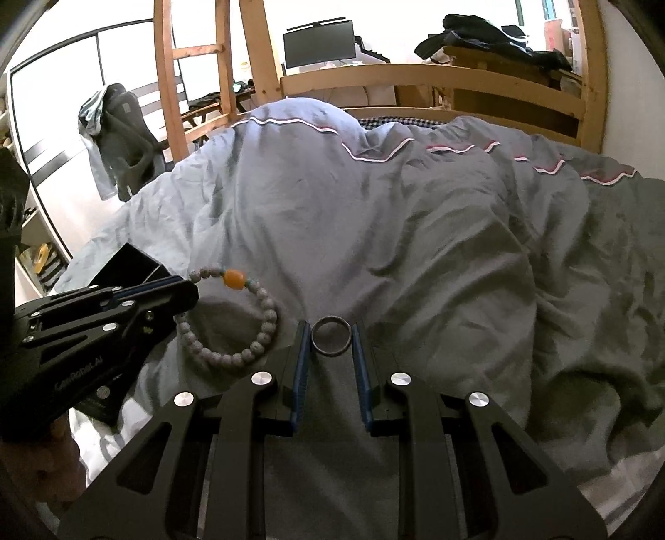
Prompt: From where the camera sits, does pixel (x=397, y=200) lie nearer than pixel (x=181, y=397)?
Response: No

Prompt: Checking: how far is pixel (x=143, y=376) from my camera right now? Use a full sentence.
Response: The depth of pixel (x=143, y=376) is 0.165 m.

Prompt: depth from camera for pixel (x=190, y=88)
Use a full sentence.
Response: Pixel (x=190, y=88) has a depth from the camera of 1.839 m.

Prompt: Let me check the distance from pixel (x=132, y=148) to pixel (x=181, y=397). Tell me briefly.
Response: Straight-line distance, pixel (x=132, y=148) to pixel (x=181, y=397): 1.561 m.

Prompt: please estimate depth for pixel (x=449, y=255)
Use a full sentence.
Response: From the lens, pixel (x=449, y=255) is about 0.162 m away.

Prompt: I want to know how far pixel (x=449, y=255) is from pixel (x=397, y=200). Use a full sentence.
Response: A string stretched from pixel (x=449, y=255) to pixel (x=397, y=200) would measure 0.127 m.

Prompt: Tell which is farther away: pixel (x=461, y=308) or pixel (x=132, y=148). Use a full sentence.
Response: Of the pair pixel (x=461, y=308) and pixel (x=132, y=148), the one farther out is pixel (x=132, y=148).

